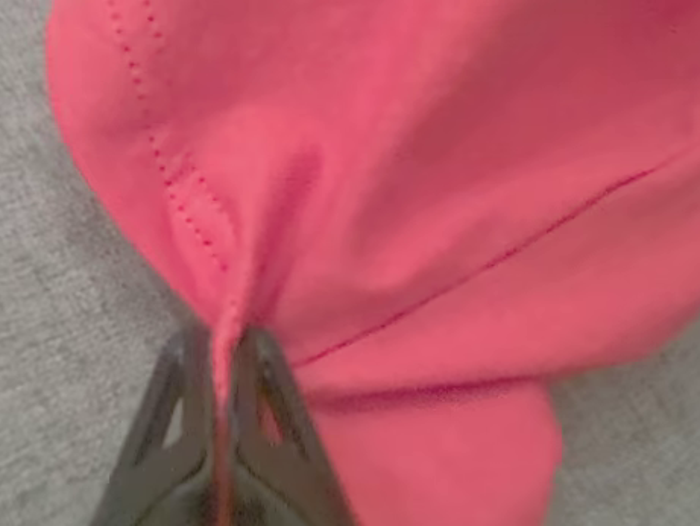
How far away does the point at <626, 254> sit from the point where this was shot?
A: 12cm
B: 7cm
C: 21cm
D: 4cm

A

Estimate the real-world distance between the point at <486, 513> and the point at <459, 259>.
A: 5cm
B: 4cm

B

Could you estimate how far the point at <486, 513> is from the camera?
A: 11cm
B: 16cm

A

I want to know how far the point at <84, 199> is from the camera.
A: 12cm
B: 24cm
C: 6cm
D: 3cm

A

How far back from the lens is the point at <535, 178>?
A: 18cm
B: 8cm
C: 12cm

C

